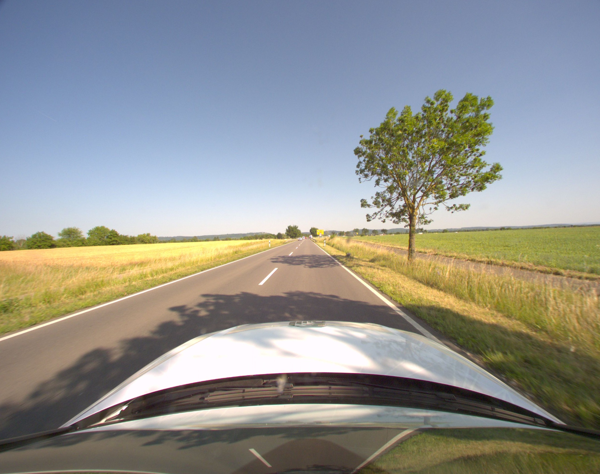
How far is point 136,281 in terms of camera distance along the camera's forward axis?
9323 millimetres

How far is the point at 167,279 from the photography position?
8.59 m

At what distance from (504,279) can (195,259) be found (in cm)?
1562

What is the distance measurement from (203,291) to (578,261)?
618 inches

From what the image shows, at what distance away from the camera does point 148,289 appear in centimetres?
688

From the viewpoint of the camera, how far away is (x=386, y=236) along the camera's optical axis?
162 ft

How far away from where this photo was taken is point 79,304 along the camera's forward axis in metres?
5.35

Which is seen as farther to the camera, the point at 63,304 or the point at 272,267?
the point at 272,267

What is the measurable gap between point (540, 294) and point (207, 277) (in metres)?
9.93

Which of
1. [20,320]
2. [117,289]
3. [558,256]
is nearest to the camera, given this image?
[20,320]

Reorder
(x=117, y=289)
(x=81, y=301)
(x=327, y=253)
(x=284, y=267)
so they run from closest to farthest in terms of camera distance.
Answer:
(x=81, y=301) < (x=117, y=289) < (x=284, y=267) < (x=327, y=253)

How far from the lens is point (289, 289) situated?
21.8 feet

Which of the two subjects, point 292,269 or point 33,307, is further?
point 292,269

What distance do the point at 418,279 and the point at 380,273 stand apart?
53.6 inches

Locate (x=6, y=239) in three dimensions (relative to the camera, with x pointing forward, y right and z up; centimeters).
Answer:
(7507, -9941, -138)

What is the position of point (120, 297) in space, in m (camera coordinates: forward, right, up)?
(6.09, -4.99, -1.67)

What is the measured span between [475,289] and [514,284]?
37.7 inches

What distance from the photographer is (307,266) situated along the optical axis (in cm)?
1158

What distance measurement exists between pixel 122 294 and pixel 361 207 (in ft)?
31.9

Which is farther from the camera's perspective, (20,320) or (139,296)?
(139,296)

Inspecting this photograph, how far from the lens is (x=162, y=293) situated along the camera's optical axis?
6.39 metres

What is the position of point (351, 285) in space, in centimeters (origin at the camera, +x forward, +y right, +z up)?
(692, 145, -153)

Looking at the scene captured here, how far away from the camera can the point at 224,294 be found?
6177 mm
